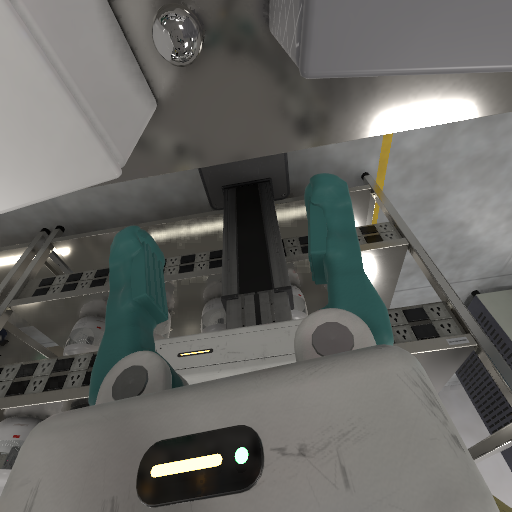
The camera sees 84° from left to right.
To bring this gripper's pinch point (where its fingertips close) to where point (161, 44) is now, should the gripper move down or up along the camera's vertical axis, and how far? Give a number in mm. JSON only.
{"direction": "up", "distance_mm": 184}

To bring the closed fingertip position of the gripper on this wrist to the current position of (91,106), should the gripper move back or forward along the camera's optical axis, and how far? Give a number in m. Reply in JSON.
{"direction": "forward", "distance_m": 0.082}

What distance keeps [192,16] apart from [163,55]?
0.04 m

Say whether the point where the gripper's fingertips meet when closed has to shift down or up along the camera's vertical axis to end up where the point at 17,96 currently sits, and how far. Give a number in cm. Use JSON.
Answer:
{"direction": "up", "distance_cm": 8.5}

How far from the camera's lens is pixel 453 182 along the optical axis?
1704 millimetres

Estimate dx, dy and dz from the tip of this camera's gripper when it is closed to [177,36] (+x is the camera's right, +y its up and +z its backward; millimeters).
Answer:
(-61, 187, -139)

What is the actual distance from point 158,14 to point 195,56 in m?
0.04

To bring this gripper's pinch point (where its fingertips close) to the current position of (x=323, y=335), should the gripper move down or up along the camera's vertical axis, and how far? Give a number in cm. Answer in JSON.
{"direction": "down", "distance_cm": 3.3}

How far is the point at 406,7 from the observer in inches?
5.84

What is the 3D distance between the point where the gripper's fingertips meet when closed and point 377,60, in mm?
134

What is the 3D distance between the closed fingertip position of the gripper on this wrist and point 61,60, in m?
0.17

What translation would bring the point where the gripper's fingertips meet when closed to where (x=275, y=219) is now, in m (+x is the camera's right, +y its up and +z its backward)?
(0.088, 0.128, -0.993)

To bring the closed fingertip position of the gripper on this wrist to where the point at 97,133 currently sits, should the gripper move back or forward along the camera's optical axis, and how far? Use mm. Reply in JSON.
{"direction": "forward", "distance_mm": 81}

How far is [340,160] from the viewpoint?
155.5cm

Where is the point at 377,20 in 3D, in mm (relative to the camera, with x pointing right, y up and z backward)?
(65, 125, -151)

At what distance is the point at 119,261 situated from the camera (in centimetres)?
10.7

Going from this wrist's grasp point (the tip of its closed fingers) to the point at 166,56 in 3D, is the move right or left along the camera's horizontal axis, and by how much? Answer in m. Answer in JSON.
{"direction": "left", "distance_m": 0.076}

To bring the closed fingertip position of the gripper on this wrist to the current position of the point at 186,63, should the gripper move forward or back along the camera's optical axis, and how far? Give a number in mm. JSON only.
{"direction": "forward", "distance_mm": 163}

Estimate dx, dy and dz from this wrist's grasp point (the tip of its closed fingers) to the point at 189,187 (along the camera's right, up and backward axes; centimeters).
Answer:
(-36.4, 37.2, -148.4)

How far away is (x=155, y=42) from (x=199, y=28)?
0.144 ft
